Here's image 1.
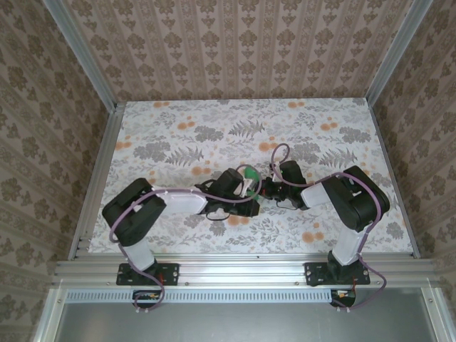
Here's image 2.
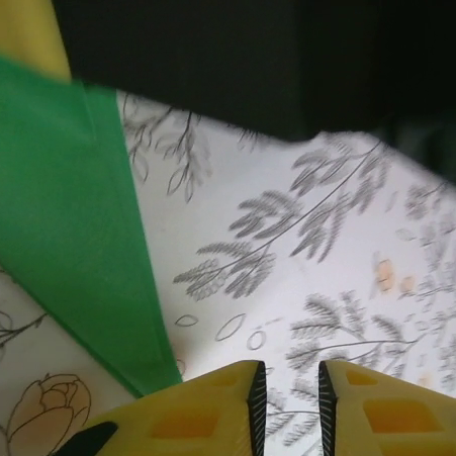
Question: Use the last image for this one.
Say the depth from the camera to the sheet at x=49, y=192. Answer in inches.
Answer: 3.4 inches

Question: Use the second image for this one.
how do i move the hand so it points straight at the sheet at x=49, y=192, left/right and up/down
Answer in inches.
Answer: Left by 2.1 inches, then up by 1.7 inches

